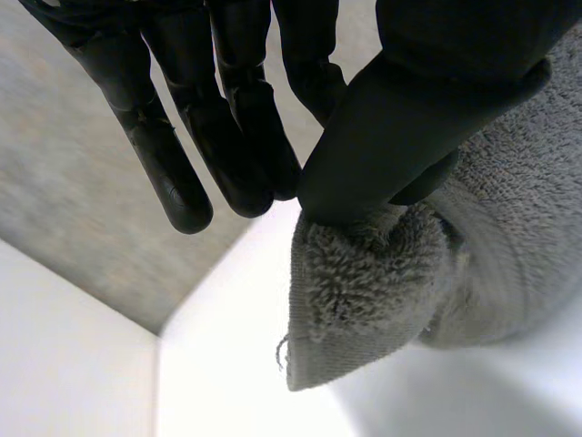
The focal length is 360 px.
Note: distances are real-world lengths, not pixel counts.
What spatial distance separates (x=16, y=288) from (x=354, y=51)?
0.740 meters

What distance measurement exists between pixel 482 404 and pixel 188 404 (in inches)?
14.55

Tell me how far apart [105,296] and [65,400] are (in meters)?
0.257

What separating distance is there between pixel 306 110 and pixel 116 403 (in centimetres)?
59.9

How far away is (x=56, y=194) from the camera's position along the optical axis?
0.617 meters

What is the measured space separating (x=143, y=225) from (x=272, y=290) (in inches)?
12.77

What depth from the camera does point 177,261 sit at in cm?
71.1

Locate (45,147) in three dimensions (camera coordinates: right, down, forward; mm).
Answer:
(-416, -124, 596)

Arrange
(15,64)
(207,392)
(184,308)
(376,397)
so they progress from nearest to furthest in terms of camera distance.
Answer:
(376,397), (207,392), (15,64), (184,308)

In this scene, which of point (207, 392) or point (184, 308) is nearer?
point (207, 392)

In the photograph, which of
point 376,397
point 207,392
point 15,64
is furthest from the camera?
point 15,64

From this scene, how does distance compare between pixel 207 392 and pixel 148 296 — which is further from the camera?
pixel 148 296

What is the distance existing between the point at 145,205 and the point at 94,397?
328 millimetres

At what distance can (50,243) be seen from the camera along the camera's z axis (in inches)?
24.83

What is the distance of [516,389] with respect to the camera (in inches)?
7.99

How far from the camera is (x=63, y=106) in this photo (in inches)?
23.29

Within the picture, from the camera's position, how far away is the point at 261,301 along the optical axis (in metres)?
0.493

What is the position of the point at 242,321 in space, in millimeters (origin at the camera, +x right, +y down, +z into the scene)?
(-69, 139, 496)

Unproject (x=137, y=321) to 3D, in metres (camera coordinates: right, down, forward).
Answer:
(-0.307, 0.200, 0.707)

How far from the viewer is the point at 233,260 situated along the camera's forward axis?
677 millimetres

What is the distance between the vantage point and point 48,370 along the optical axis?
1.527 feet

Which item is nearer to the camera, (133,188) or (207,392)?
(207,392)

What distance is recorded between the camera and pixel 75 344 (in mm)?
536
